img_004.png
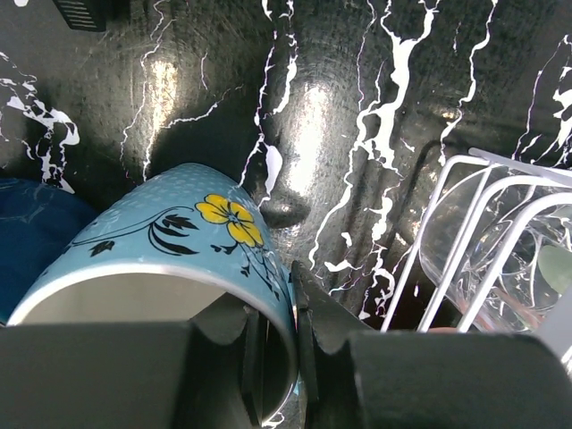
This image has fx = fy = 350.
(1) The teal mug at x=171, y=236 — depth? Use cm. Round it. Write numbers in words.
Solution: Nine centimetres
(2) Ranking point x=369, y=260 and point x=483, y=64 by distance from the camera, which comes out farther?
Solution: Point x=369, y=260
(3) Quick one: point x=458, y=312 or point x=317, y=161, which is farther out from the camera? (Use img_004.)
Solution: Point x=458, y=312
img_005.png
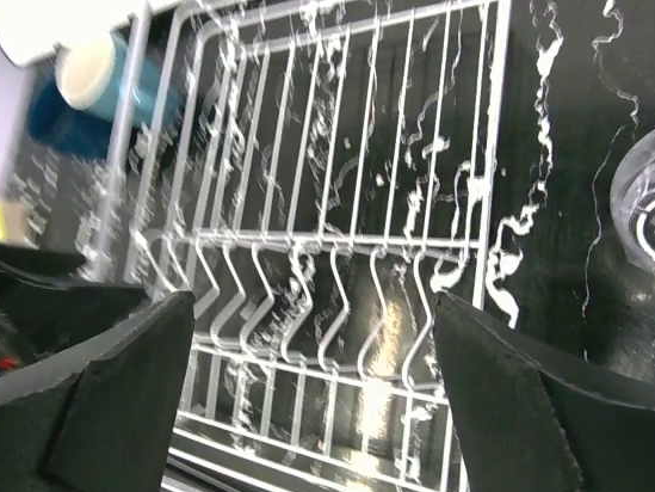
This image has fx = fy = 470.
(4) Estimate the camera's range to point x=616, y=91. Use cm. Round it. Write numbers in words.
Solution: Thirty-three centimetres
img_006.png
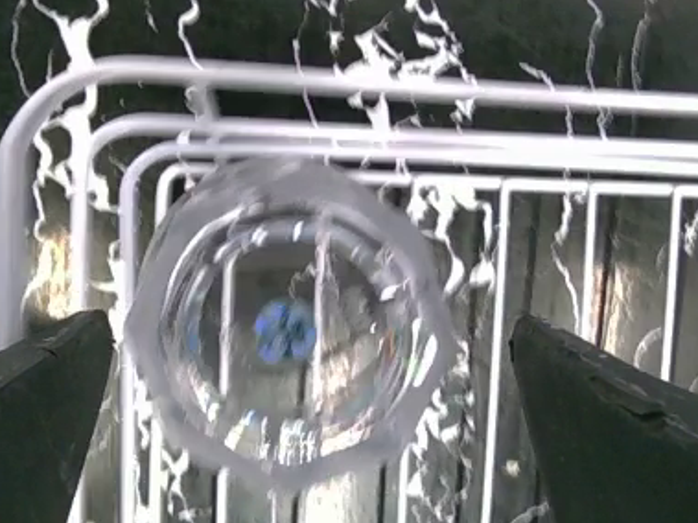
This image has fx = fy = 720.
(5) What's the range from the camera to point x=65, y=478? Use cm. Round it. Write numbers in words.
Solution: Thirteen centimetres
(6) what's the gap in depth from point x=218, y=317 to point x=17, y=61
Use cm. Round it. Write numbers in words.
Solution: Eight centimetres
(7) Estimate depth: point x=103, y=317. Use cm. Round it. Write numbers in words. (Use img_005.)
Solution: Twenty-nine centimetres
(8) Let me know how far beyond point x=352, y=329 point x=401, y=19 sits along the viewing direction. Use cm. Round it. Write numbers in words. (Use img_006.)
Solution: Nine centimetres
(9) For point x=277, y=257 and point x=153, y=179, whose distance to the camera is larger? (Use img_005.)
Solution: Point x=153, y=179
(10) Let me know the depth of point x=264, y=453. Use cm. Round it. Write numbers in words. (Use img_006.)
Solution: Fifteen centimetres
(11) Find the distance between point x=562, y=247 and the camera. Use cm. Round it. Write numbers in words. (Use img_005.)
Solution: Thirty-three centimetres
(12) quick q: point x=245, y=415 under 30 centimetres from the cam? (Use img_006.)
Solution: Yes
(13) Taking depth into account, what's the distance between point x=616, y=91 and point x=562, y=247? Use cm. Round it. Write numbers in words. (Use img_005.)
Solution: Twelve centimetres
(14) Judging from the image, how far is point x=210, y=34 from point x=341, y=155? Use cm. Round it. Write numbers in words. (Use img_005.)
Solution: Twenty-four centimetres
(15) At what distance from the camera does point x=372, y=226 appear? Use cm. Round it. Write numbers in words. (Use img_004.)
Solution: Twenty-one centimetres
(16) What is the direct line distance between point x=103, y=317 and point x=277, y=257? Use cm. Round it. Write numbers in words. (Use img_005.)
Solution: Eighteen centimetres
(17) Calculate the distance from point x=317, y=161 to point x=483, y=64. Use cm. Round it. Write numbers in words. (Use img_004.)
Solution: Nine centimetres
